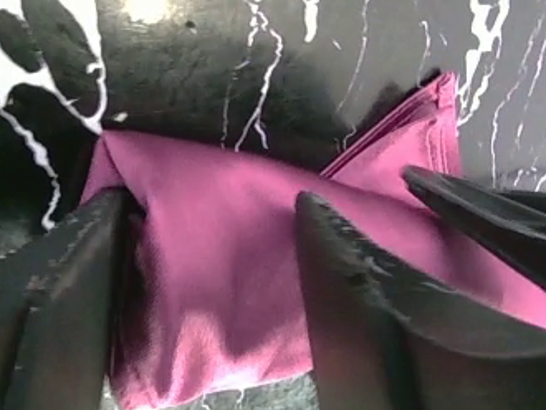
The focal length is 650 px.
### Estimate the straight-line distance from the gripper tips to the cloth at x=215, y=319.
~2.6 cm

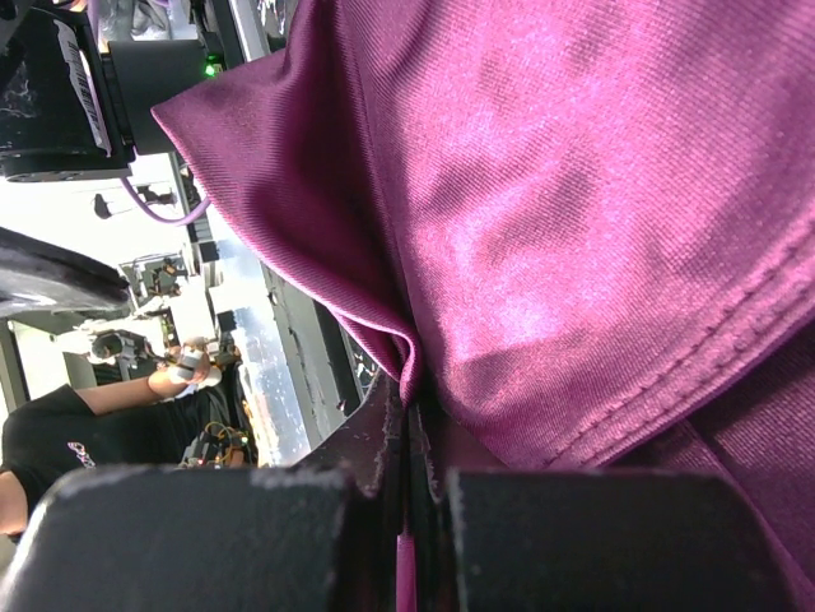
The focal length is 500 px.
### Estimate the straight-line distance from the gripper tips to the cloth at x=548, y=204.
~7.8 cm

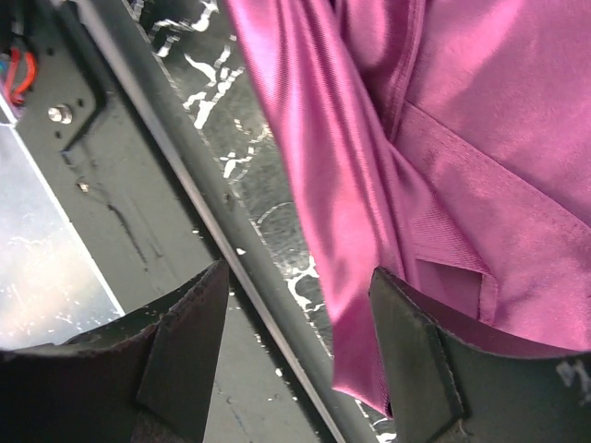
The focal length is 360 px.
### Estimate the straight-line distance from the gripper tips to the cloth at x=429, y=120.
~8.9 cm

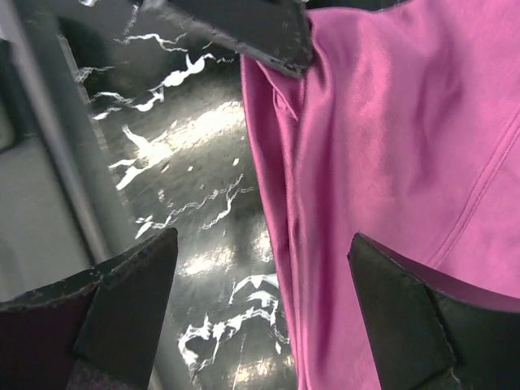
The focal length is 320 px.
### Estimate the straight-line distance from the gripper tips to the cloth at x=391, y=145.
~8.8 cm

